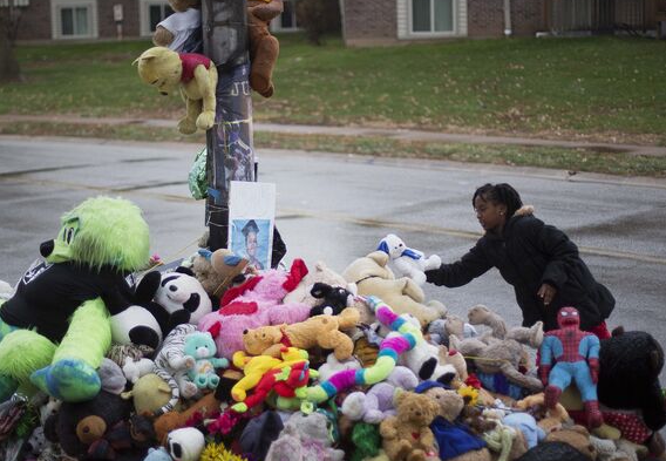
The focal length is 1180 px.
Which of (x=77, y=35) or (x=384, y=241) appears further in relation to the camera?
(x=77, y=35)

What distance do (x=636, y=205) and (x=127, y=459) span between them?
383 inches

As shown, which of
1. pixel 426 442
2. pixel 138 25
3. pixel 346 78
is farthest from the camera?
pixel 138 25

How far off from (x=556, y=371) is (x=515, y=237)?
1223 millimetres

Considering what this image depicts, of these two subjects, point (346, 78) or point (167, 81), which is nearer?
point (167, 81)

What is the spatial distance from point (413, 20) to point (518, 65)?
982 cm

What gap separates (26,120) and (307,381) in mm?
23075

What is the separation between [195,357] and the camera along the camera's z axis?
545 centimetres

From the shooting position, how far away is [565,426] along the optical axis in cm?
523

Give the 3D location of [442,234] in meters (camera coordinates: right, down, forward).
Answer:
(1.12, 0.04, 12.04)

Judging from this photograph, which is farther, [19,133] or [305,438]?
[19,133]

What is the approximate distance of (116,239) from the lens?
5.69 meters

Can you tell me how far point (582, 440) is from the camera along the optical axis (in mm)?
5027

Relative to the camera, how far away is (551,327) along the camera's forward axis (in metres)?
6.34

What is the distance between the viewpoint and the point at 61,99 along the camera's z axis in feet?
102

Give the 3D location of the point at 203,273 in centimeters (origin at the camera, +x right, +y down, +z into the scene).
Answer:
(-69, 23, 621)

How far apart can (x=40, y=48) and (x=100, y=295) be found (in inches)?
1765

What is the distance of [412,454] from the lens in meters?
4.73

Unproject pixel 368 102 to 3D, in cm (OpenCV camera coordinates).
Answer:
(81, -290, 2681)

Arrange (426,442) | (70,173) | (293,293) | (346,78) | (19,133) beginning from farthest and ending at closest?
1. (346,78)
2. (19,133)
3. (70,173)
4. (293,293)
5. (426,442)

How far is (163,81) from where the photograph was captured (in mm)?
6423

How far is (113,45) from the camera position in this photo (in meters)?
47.3

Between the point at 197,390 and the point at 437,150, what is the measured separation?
13.9 m
